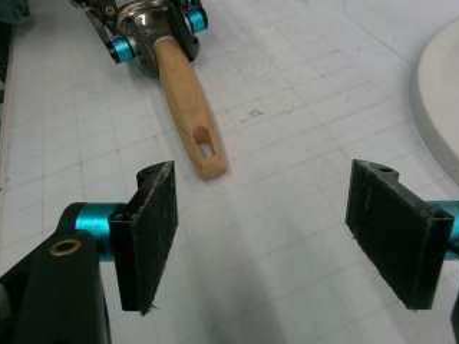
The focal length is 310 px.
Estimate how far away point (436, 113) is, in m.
0.17
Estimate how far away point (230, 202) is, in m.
0.16
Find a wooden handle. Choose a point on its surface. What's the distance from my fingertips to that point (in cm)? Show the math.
Where the fingertips would meet: at (255, 189), depth: about 11.2 cm
Wooden handle: at (187, 102), depth: about 18.4 cm
Forward = object depth - fingertip depth = 18.4 - 11.2 = 7.2 cm
Right of the fingertips: about -3.5 cm
Down from the fingertips: about -4.7 cm
Distance = sqrt(forward^2 + right^2 + down^2) = sqrt(7.2^2 + (-3.5)^2 + (-4.7)^2) = 9.3 cm
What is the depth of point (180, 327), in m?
0.13
